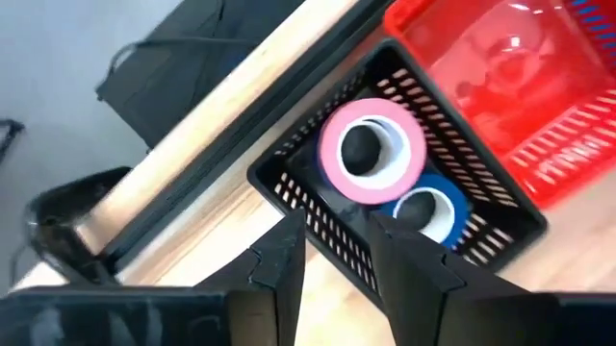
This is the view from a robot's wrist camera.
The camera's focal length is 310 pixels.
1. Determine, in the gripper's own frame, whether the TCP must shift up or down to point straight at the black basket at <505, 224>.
down
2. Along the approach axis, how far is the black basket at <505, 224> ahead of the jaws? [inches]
3.5 in
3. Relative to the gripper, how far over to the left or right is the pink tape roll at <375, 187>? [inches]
1.1 in right
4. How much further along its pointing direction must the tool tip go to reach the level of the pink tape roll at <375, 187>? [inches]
2.9 in
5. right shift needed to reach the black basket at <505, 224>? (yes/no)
yes
